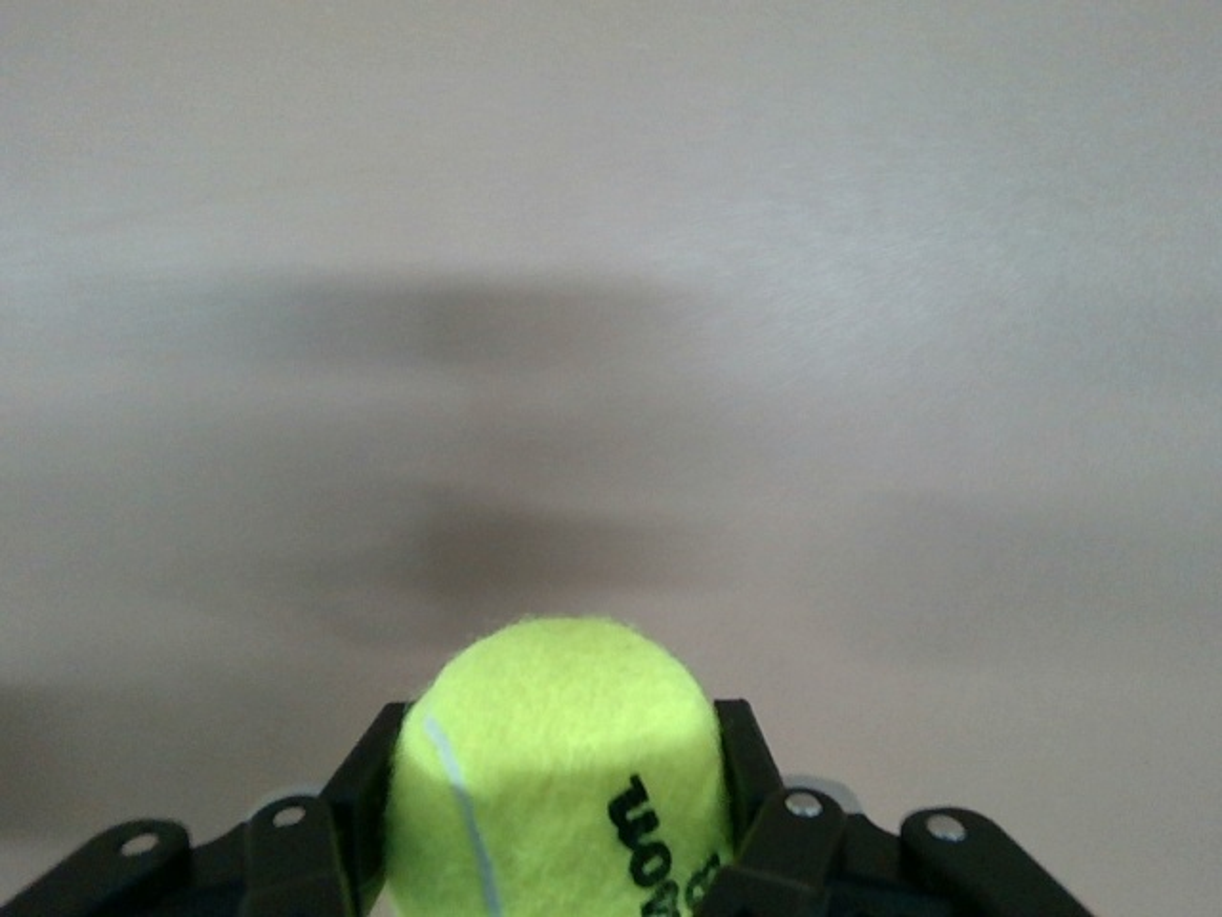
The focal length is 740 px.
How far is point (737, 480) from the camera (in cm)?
27.7
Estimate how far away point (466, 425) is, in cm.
27.6
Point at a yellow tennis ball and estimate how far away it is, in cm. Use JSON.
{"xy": [558, 784], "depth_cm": 10.8}
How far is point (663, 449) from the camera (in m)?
0.275
